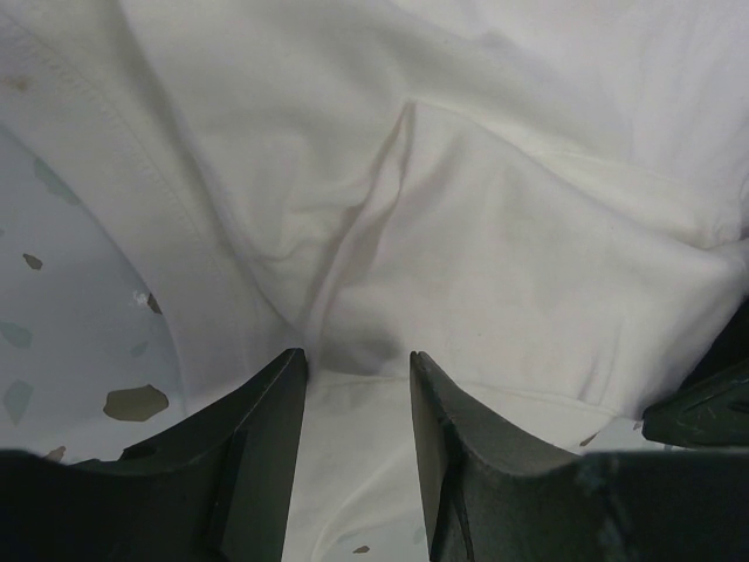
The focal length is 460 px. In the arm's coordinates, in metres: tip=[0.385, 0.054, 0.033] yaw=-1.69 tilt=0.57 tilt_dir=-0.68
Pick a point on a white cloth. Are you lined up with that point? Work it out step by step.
White cloth: at (495, 187)
Going straight down, the gripper lands at: (341, 334)
Gap right in the image ≈ 0.058 m
Gap up in the image ≈ 0.049 m
Image right, in the arm's axes = (cos(yaw), sin(yaw)) = (cos(-1.69), sin(-1.69)) = (-0.119, -0.993)
Image up, in the arm's axes = (-sin(yaw), cos(yaw)) = (0.993, -0.119)
Move = gap right × image right + gap up × image up = 0.058 × (-0.119, -0.993) + 0.049 × (0.993, -0.119) = (0.042, -0.063) m
Goal = tip + move = (0.385, 0.054) + (0.042, -0.063) = (0.427, -0.009) m
Length of the move = √(0.042² + (-0.063)²) = 0.076 m
Lined up (within 0.02 m)? 0.076 ≥ 0.02, so no
